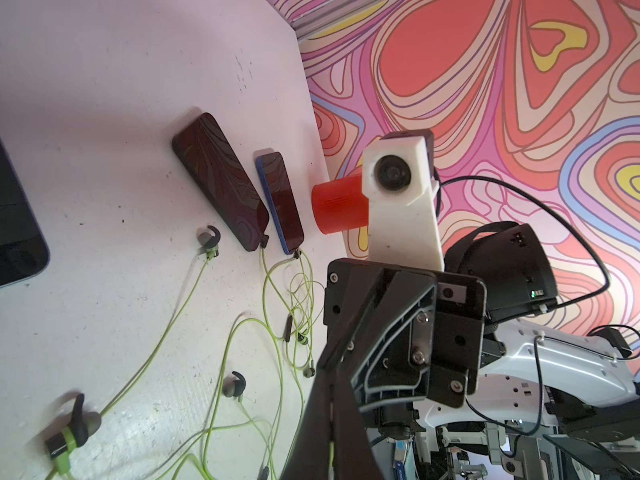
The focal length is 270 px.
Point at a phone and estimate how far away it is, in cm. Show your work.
Location: (203, 149)
Edge pixels: (188, 126), (263, 232)
Size in pixels = sqrt((263 - 188)^2 + (232 - 126)^2) = 130 px
True size ≈ 14.3 cm
Distance from the camera = focal length * true size / size in pixels = 270 * 14.3 / 130 = 29.7 cm
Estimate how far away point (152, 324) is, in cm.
20.8
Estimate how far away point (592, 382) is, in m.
0.297
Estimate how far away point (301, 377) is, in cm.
40.2
